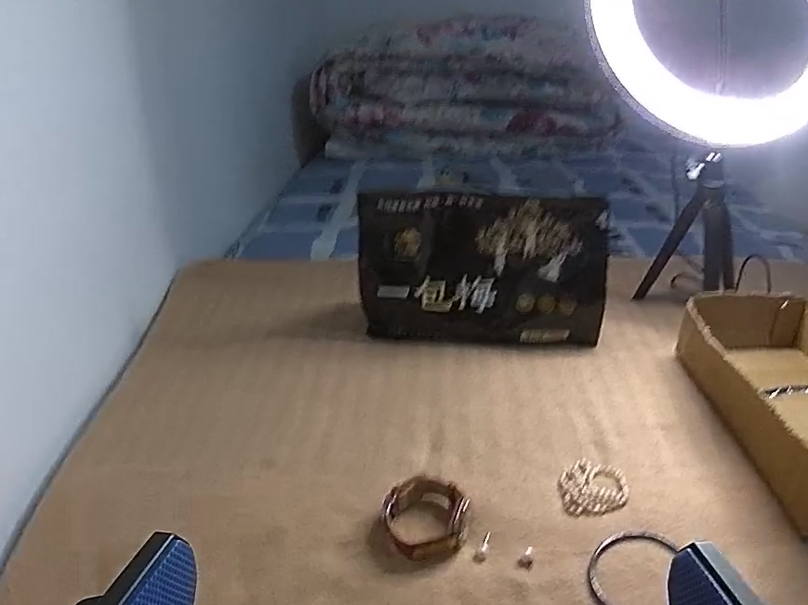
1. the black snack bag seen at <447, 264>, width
Measured across, the black snack bag seen at <447, 264> comes to 14.1 cm.
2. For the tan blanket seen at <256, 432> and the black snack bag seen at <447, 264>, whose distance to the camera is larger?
In terms of distance to the camera, between the tan blanket seen at <256, 432> and the black snack bag seen at <447, 264> the larger belongs to the black snack bag.
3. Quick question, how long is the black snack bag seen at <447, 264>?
Tip to tip, the black snack bag seen at <447, 264> measures about 23.3 cm.
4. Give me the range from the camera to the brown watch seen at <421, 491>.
The brown watch seen at <421, 491> is at a depth of 38.9 cm.
